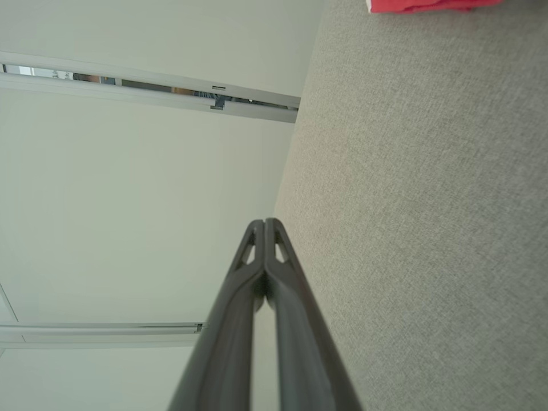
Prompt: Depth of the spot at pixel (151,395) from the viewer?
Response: The camera is 991 mm from the spot at pixel (151,395).

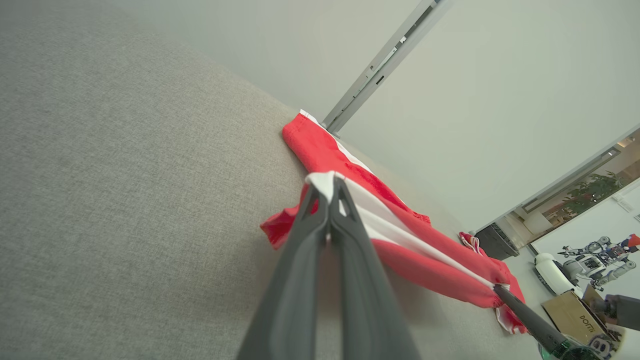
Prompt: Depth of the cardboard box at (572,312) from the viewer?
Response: The camera is 1824 mm from the cardboard box at (572,312).

